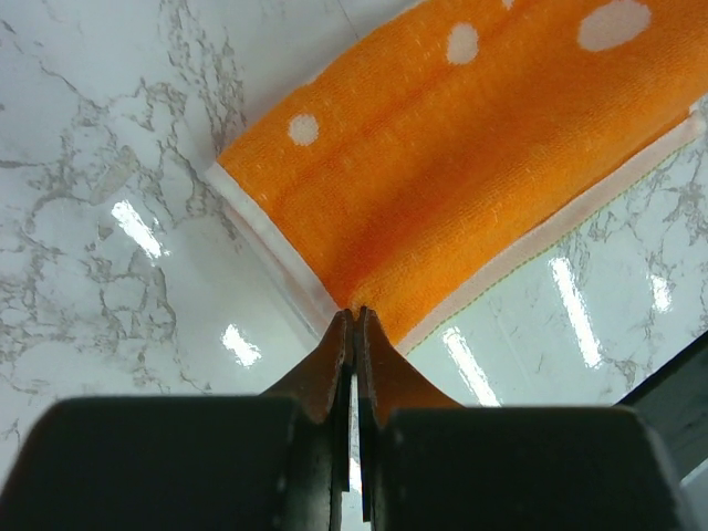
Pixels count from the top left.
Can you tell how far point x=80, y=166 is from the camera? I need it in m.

About 0.162 metres

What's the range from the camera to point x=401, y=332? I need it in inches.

About 6.3 inches

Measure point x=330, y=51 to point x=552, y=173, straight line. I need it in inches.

About 4.0 inches

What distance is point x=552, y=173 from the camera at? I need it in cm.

About 15.6 centimetres

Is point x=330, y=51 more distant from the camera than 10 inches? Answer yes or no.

No

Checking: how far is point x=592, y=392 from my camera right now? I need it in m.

About 0.298 metres

